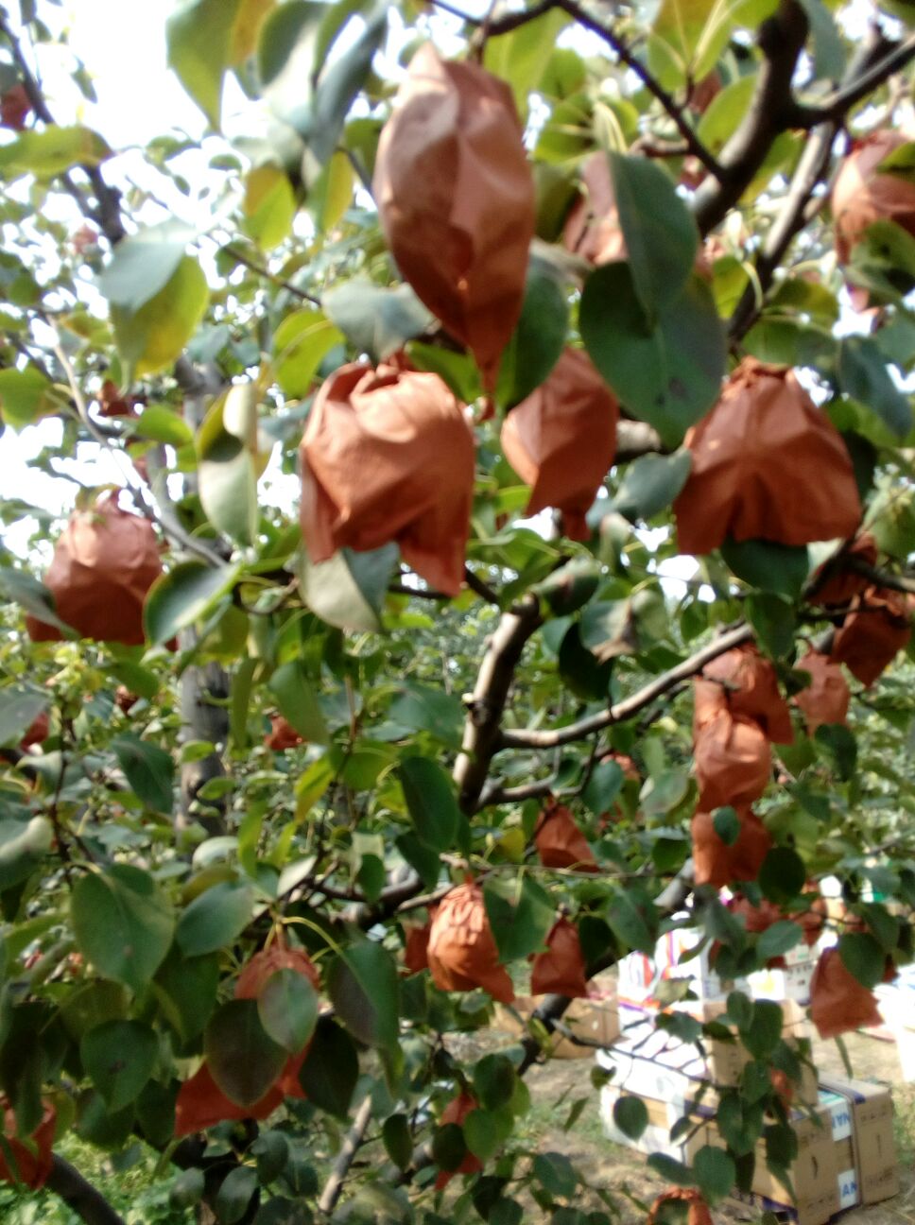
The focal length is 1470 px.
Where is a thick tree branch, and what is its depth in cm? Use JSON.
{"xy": [800, 198], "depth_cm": 101.0}
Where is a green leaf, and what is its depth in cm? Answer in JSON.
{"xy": [655, 348], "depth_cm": 74.6}
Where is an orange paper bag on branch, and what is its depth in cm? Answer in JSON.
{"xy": [458, 201], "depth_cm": 68.1}
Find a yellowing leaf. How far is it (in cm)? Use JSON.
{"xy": [162, 321], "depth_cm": 87.8}
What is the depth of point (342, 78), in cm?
71.2
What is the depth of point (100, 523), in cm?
125.0
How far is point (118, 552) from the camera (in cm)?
123.9
